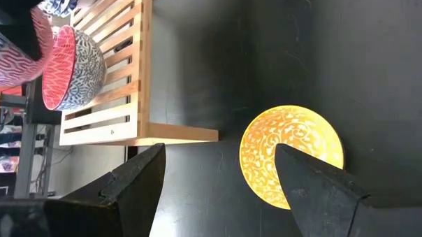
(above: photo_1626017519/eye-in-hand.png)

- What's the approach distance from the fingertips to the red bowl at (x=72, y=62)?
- 19.4 cm along the approach axis.
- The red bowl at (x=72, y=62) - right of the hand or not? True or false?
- false
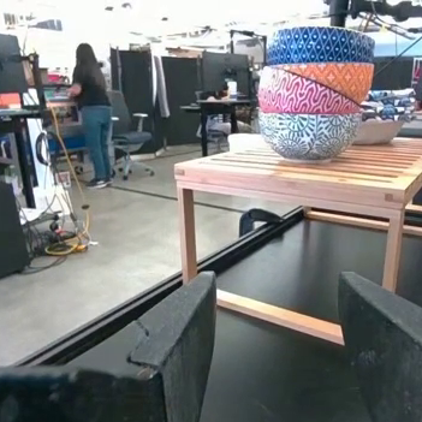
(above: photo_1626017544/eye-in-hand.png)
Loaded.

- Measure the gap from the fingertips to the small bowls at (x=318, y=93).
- 32.4 cm in a straight line.
